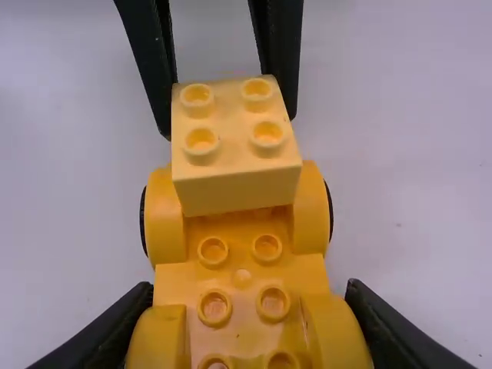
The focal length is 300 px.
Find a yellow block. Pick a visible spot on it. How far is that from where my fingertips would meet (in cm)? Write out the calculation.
Where the fingertips would meet: pixel (249, 298), depth ≈ 9.5 cm
Yellow block: pixel (236, 159), depth ≈ 7.5 cm
Ahead = object depth - fingertip depth = 7.5 - 9.5 = -2.0 cm
Right of the fingertips ≈ -0.3 cm
Down from the fingertips ≈ -4.2 cm
Total distance = sqrt(ahead^2 + right^2 + down^2) = sqrt((-2.0)^2 + (-0.3)^2 + (-4.2)^2) = 4.7 cm
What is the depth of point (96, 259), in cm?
11.1
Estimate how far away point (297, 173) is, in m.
0.076
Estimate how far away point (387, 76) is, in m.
0.174
